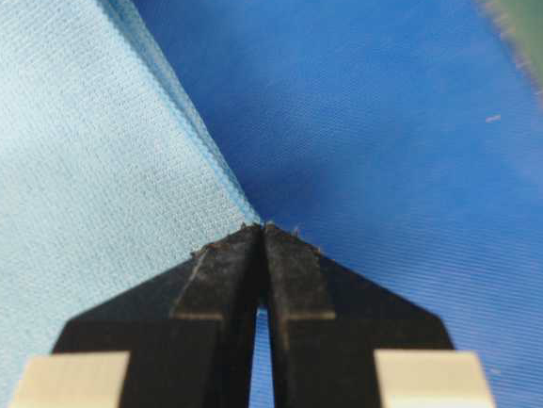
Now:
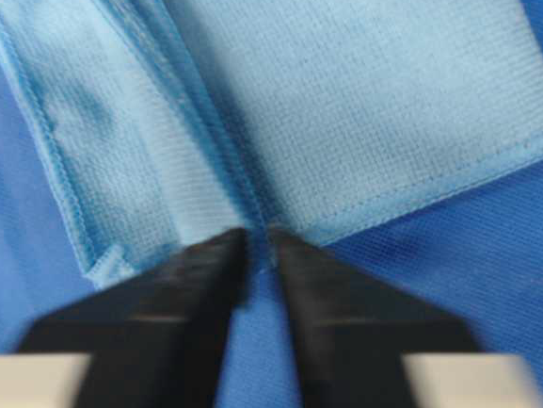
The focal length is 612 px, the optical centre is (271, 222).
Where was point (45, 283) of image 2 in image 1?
out of view
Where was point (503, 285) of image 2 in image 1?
out of view
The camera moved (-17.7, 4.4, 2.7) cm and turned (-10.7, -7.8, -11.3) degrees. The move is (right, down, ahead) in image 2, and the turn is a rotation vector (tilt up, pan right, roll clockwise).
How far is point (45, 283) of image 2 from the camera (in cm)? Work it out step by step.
In image 1: out of view, so can't triangulate
Depth: about 19.1 cm
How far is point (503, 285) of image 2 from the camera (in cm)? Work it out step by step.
In image 1: out of view, so can't triangulate
Depth: about 18.8 cm
